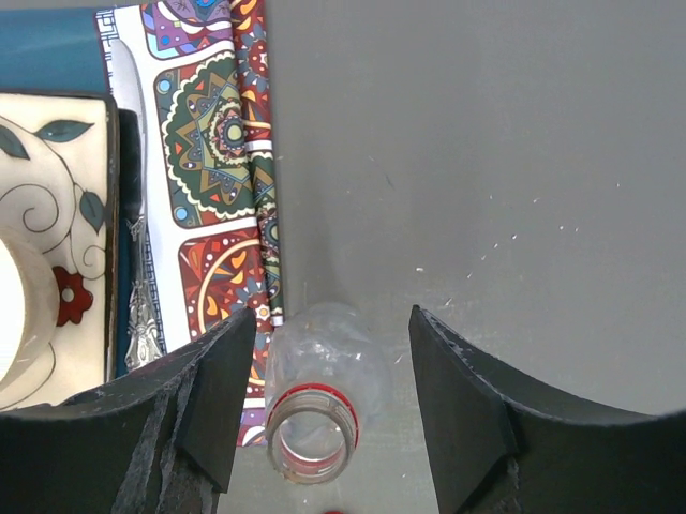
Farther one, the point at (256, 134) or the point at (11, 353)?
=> point at (256, 134)
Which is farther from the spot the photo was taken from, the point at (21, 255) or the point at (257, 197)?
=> point at (257, 197)
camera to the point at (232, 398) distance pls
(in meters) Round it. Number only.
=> 0.12
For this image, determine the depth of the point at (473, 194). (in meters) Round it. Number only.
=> 0.28
